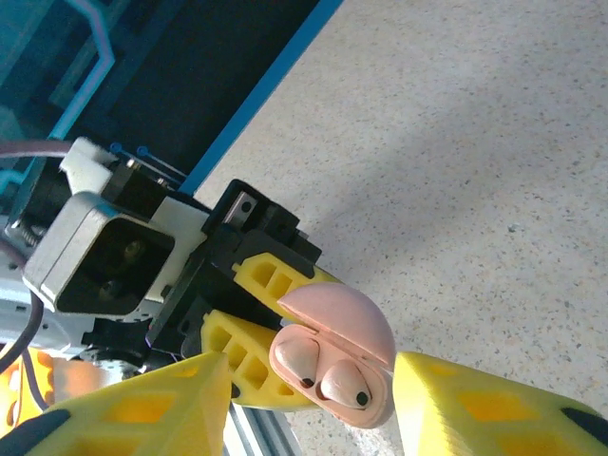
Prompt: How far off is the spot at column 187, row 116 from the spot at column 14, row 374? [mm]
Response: Just about 630 mm.

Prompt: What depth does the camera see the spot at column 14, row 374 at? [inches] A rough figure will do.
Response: Approximately 29 in.

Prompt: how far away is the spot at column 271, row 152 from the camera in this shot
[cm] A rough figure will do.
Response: Roughly 57 cm.

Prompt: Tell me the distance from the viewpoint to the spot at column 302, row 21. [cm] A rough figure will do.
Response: Estimated at 68 cm.

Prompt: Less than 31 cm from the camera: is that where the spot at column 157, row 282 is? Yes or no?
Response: Yes.

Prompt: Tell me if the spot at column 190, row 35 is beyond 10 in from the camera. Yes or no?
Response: Yes.

